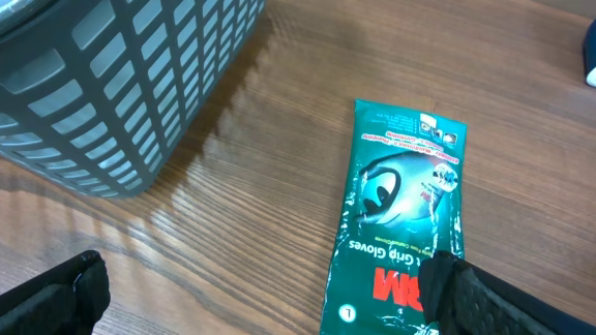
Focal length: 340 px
forward distance from the jaw tips along the gripper's pointing direction to the teal packet (centimetres) = 21.4
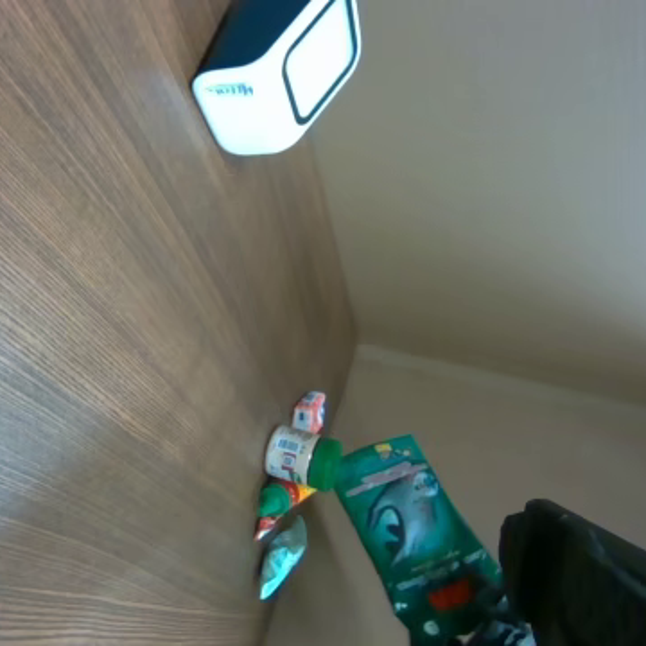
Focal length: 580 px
forward distance from the jaw tips along the gripper's pointing direction to the white barcode scanner (centimetres) = 36.7
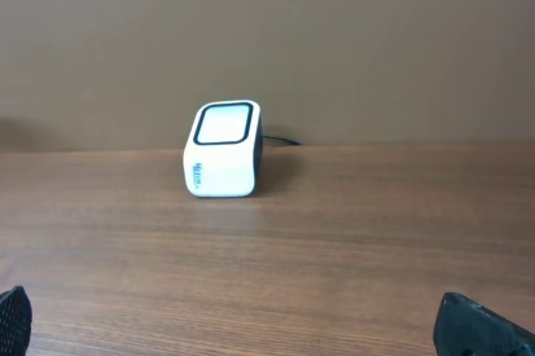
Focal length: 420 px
forward distance from the jaw tips along the gripper's pointing direction to the white barcode scanner (centimetres) = 40.3
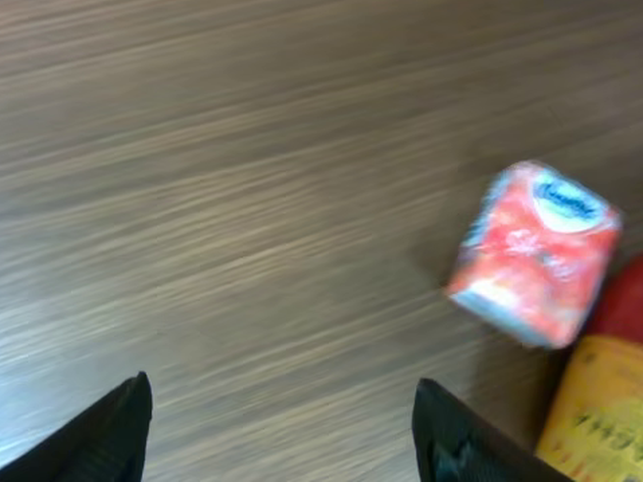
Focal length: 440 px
forward distance from the jaw tips along the gripper's pointing direction to the yellow sriracha label (centimetres) = 5.1
